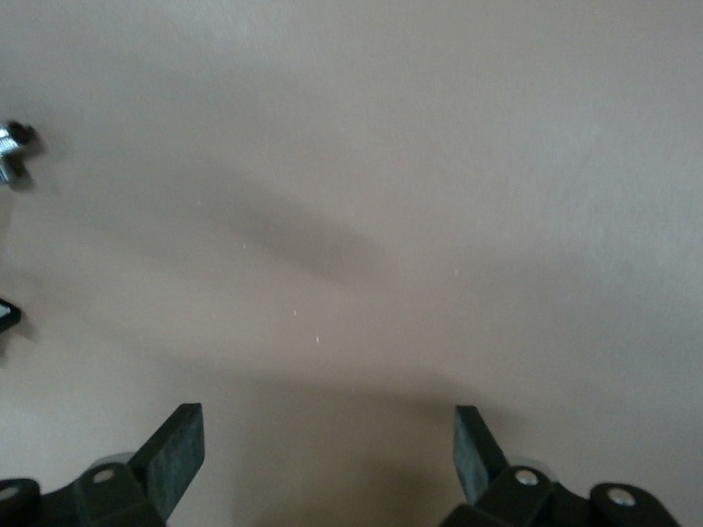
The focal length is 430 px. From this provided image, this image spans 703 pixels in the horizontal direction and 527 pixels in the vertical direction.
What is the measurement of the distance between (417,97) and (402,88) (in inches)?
0.42

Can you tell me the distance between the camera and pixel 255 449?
34.9 centimetres

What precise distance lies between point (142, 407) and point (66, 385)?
0.223 feet

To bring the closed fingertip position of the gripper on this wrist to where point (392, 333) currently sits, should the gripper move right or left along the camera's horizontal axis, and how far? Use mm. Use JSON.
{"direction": "right", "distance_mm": 37}

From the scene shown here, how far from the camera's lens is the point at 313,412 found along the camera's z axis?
13.07 inches

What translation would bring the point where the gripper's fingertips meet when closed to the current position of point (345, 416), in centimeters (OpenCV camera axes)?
(0.3, 5.3, 16.5)

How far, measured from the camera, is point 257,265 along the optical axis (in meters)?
0.302

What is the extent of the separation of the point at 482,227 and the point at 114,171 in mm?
254

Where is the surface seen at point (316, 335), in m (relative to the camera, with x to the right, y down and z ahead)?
(-0.028, 0.049, 0.312)

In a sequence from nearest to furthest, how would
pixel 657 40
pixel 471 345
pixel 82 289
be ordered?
pixel 657 40 → pixel 471 345 → pixel 82 289

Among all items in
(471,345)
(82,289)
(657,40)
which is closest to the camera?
(657,40)

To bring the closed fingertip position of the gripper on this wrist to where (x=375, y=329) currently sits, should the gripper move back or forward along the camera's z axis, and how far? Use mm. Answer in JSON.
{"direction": "forward", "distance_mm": 141}

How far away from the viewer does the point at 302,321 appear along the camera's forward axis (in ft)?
1.017

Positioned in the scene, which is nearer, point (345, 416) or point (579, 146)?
point (579, 146)

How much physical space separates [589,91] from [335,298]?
0.202 metres

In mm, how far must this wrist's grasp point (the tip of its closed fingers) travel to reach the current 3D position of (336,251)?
147

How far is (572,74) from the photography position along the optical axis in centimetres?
24.3

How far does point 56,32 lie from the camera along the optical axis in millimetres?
272

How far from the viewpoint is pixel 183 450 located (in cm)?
13.6

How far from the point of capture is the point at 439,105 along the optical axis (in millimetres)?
257

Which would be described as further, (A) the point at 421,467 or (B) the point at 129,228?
(A) the point at 421,467

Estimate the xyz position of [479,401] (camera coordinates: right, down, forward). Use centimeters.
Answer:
(9.1, 9.8, 31.1)

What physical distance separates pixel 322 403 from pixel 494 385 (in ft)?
0.425

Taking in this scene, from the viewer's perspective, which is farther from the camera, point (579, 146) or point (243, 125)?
point (243, 125)

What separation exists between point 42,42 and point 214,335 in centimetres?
22.5

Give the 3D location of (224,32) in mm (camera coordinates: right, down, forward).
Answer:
(-80, -145, 260)

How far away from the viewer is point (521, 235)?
0.273 m
